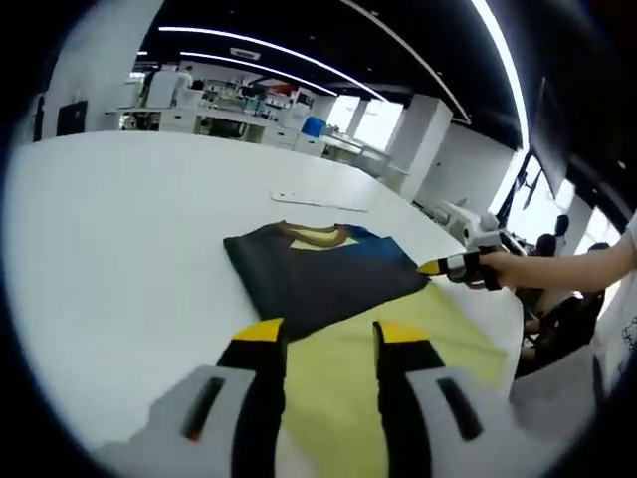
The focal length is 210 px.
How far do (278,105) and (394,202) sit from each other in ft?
21.187

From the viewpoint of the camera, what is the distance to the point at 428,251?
532 mm

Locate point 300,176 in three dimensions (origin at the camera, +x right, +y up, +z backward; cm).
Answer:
(-9.0, 18.4, -66.1)

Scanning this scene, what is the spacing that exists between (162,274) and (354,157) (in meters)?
3.244

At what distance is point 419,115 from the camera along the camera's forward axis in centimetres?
378.9

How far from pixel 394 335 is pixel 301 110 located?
267.0 centimetres

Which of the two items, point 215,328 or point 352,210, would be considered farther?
point 352,210

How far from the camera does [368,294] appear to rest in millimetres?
280

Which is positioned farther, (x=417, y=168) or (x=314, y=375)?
(x=417, y=168)

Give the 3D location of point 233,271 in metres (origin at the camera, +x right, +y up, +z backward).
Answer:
(-0.114, -0.046, -0.233)

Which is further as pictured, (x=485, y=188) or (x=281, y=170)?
(x=485, y=188)

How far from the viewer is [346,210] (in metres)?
0.552

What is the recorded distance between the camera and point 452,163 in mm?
4330

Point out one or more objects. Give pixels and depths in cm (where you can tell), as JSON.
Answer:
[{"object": "dark garment", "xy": [318, 269], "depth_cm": 28.4}, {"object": "white table", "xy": [119, 229]}, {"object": "yellow template", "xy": [437, 339], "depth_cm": 24.5}]

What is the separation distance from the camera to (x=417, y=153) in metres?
3.941

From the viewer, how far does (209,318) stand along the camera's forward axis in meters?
0.168

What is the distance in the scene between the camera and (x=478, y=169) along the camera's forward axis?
382.0 centimetres

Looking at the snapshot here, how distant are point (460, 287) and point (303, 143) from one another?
2.374m
